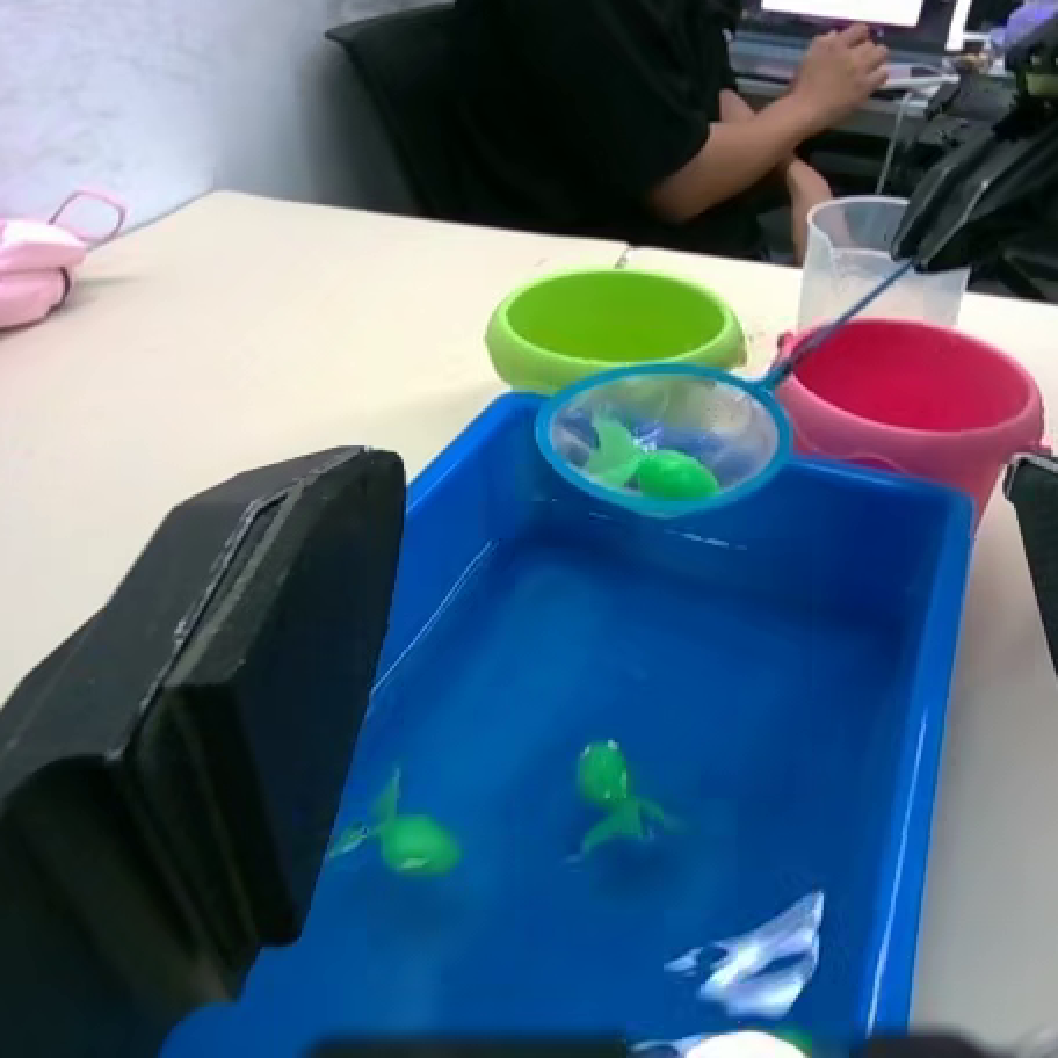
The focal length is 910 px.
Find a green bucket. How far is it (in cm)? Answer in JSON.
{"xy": [578, 325], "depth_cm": 44.6}
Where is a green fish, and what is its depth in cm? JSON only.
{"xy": [418, 848], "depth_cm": 25.4}
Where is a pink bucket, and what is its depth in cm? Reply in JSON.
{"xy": [912, 397], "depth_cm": 37.3}
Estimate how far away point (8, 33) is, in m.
0.63
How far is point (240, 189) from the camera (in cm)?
83.5
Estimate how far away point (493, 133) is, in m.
0.93
